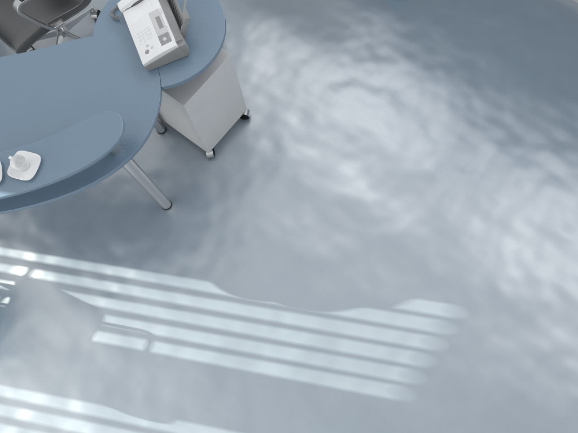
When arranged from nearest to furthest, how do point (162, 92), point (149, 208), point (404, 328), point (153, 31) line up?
point (153, 31) < point (162, 92) < point (404, 328) < point (149, 208)

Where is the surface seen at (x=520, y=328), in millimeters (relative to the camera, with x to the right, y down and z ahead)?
(1175, 571, 2539)

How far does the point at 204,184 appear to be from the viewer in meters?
2.89

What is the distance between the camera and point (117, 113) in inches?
80.0

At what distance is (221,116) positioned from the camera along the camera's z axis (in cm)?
274

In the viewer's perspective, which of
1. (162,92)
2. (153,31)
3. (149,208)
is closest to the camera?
(153,31)

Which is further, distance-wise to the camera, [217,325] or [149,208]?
[149,208]

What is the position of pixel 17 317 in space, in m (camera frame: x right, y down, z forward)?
(-1.48, 0.55, 2.73)

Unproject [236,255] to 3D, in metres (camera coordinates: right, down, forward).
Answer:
(-0.29, 0.21, 2.75)

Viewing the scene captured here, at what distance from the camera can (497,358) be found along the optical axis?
2.50 metres

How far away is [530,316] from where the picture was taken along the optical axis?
255 centimetres

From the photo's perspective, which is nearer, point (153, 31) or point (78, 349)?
point (153, 31)

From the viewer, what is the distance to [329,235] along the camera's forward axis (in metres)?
2.75

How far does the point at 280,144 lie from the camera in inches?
116

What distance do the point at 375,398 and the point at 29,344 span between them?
1.84 m

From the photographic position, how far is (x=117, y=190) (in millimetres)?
2913

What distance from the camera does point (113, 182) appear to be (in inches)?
115

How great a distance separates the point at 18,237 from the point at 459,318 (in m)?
2.47

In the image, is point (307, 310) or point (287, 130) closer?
point (307, 310)

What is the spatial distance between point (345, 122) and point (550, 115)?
118cm

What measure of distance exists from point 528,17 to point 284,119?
1.64 meters

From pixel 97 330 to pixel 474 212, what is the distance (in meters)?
2.13

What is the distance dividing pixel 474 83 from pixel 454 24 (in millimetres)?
431
